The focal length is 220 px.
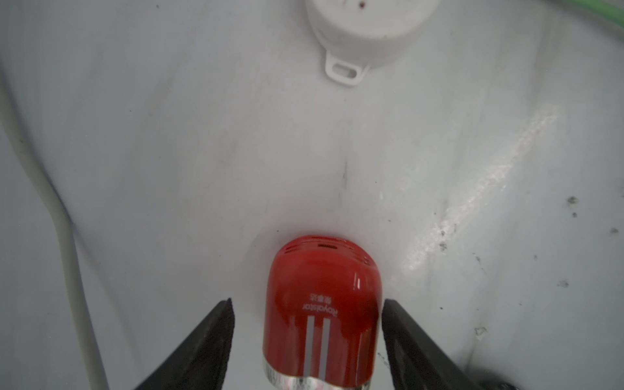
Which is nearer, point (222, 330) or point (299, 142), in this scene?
point (222, 330)

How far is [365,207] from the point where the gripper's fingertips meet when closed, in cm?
5.5

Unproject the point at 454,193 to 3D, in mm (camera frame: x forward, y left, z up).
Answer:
(108, -71, -2)

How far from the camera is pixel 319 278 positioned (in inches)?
3.54

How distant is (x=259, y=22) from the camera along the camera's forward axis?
10.6 cm

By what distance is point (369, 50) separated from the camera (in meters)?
0.086

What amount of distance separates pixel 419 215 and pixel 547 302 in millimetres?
77

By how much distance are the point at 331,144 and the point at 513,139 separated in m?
0.083

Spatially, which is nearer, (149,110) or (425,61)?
(425,61)

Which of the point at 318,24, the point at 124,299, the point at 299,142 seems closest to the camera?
the point at 318,24

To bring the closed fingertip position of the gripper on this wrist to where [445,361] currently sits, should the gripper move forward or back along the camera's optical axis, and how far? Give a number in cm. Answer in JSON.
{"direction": "back", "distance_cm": 3.2}

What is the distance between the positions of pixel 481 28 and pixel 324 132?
78 mm

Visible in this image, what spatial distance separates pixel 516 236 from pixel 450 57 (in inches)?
3.39

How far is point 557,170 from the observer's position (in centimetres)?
10.0

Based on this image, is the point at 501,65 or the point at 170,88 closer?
the point at 501,65

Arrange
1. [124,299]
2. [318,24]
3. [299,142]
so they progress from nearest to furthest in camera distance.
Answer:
[318,24] < [299,142] < [124,299]

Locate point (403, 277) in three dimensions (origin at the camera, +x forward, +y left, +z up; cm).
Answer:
(11.9, -5.1, -4.4)

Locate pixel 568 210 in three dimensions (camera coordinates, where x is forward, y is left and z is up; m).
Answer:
(0.102, -0.121, -0.009)

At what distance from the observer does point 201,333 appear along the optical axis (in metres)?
0.074

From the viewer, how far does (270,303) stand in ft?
0.319

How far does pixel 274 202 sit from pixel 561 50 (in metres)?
0.143

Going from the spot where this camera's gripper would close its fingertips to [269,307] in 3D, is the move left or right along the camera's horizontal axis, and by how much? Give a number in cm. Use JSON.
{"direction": "left", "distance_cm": 1.8}

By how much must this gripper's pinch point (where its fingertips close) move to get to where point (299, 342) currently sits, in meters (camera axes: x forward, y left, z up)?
(-0.008, 0.004, -0.006)

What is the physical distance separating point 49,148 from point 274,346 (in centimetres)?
17.2

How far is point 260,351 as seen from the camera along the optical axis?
0.139 meters

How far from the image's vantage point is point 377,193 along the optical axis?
0.368 feet

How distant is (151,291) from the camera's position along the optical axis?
142 millimetres
